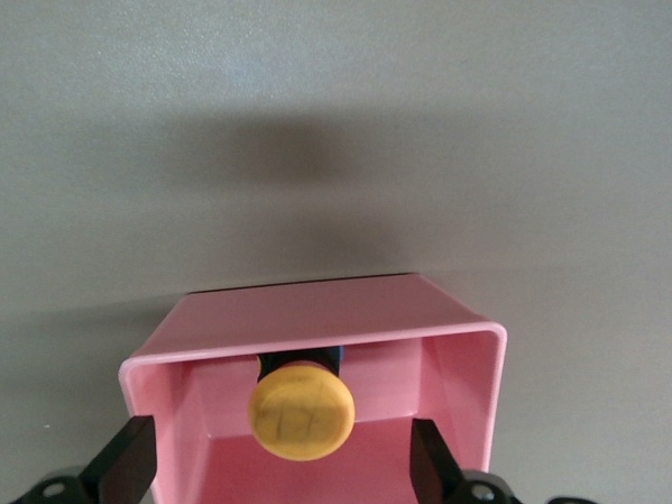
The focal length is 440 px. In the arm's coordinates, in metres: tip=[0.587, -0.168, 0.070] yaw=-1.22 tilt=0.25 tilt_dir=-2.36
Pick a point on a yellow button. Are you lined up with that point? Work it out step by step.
Yellow button: at (302, 409)
Spot straight below the gripper: (287, 429)
Gap right in the image ≈ 0.005 m
Gap up in the image ≈ 0.015 m
Image right, in the arm's axes = (cos(yaw), sin(yaw)) = (cos(-1.22), sin(-1.22)) = (0.344, -0.939)
Image up, in the arm's axes = (-sin(yaw), cos(yaw)) = (0.939, 0.344)
Move = gap right × image right + gap up × image up = 0.005 × (0.344, -0.939) + 0.015 × (0.939, 0.344) = (0.016, 0.000) m
New position = tip + move = (0.587, -0.168) + (0.016, 0.000) = (0.603, -0.168) m
Length of the move = √(0.016² + 0.000²) = 0.016 m
Lined up (within 0.02 m)? 0.016 < 0.02, so yes
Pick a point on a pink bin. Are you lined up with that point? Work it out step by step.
Pink bin: at (423, 356)
Spot straight below the gripper: (287, 429)
Gap right in the image ≈ 0.080 m
Gap up in the image ≈ -0.017 m (measured in the arm's xy plane; from this camera angle, the point appears above the landing spot)
Image right, in the arm's axes = (cos(yaw), sin(yaw)) = (cos(-1.22), sin(-1.22)) = (0.344, -0.939)
Image up, in the arm's axes = (-sin(yaw), cos(yaw)) = (0.939, 0.344)
Move = gap right × image right + gap up × image up = 0.080 × (0.344, -0.939) + (-0.017) × (0.939, 0.344) = (0.012, -0.081) m
New position = tip + move = (0.587, -0.168) + (0.012, -0.081) = (0.599, -0.249) m
Length of the move = √(0.012² + (-0.081)²) = 0.082 m
Lined up (within 0.02 m)? 0.082 ≥ 0.02, so no
